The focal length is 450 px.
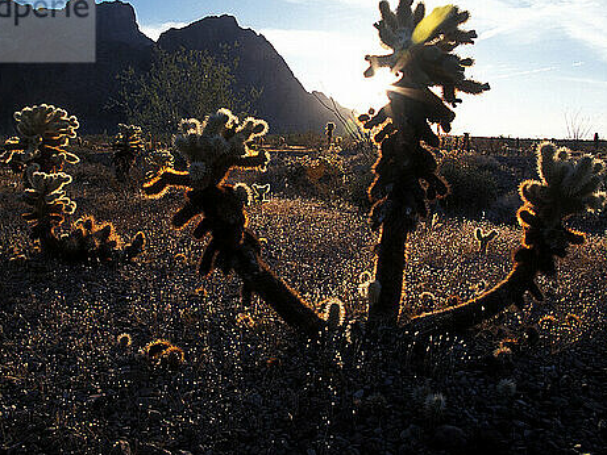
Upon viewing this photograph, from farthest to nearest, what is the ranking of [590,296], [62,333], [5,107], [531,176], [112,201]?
[5,107] > [531,176] > [112,201] > [590,296] > [62,333]

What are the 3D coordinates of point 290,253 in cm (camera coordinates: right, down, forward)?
(-23, 44, 773)

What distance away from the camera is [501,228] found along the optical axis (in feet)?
35.1

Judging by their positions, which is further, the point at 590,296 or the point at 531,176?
the point at 531,176

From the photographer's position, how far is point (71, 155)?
767cm

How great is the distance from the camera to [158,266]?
278 inches

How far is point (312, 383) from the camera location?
3956mm

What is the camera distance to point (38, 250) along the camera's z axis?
7331 millimetres

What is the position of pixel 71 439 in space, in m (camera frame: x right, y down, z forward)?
(-1.73, 1.59, 3.33)

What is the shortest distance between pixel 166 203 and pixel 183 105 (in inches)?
515

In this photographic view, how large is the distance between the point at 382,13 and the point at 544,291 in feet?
13.8

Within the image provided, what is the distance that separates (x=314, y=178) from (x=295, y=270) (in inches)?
336

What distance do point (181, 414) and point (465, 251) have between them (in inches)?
232

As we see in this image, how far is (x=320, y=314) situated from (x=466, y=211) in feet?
33.8

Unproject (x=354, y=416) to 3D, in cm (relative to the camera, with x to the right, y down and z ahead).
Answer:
(41, 151, 361)

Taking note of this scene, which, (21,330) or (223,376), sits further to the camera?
(21,330)

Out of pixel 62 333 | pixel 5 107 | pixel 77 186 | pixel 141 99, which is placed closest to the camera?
pixel 62 333

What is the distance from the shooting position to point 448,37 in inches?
165

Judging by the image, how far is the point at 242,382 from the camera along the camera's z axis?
159 inches

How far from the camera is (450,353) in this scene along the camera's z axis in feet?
14.2

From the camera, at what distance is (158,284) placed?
633 cm

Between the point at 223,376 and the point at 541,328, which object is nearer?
the point at 223,376

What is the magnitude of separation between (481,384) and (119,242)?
229 inches
